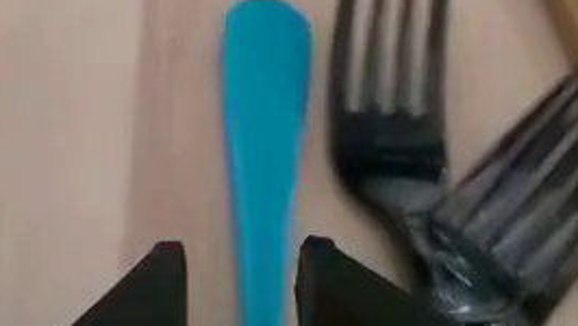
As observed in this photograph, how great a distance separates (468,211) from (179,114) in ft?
0.198

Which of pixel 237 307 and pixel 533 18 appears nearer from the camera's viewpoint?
pixel 237 307

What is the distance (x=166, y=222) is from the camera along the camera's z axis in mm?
135

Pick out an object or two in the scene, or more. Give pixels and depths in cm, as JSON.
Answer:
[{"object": "teal handle", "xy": [261, 220], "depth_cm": 13.7}]

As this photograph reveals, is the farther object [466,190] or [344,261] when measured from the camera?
[466,190]

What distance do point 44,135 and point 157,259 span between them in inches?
2.20

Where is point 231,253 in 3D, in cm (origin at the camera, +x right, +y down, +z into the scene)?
(-1.1, 1.7, 13.4)

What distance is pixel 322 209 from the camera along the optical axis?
0.142 meters

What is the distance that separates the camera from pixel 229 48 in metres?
0.153

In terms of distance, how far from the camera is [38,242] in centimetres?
12.8

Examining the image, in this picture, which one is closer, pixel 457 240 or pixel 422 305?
pixel 422 305

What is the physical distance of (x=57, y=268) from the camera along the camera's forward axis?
0.127m

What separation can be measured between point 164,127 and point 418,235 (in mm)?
54

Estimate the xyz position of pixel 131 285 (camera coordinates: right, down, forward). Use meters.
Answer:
(-0.019, 0.015, 0.085)

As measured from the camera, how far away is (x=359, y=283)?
9.1 cm

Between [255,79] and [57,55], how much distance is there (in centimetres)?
4.3

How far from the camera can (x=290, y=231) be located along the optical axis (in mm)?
138

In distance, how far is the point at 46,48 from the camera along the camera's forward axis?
0.147 metres
